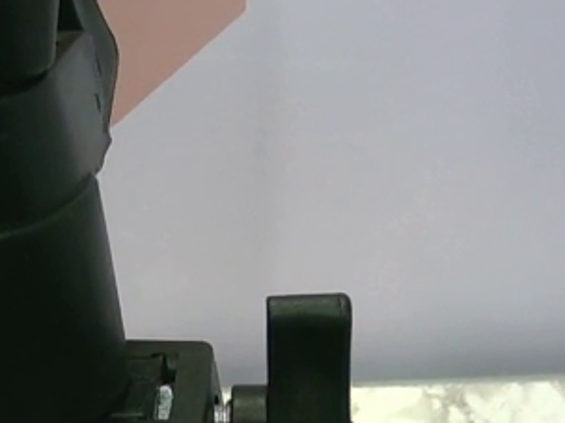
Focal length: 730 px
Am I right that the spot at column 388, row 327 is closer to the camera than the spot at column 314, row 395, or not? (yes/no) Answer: no
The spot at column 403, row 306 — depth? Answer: 69.6 cm
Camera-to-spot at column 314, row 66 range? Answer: 58.7 cm
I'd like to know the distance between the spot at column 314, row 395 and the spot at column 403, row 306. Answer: 60.6 cm
